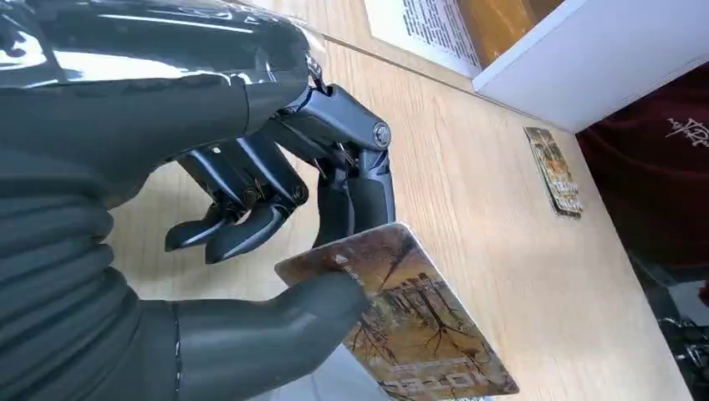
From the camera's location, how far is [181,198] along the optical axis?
17.7 centimetres

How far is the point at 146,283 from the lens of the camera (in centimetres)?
15.4

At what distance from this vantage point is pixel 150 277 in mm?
155

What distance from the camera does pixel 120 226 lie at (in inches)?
6.21

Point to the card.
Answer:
(405, 321)
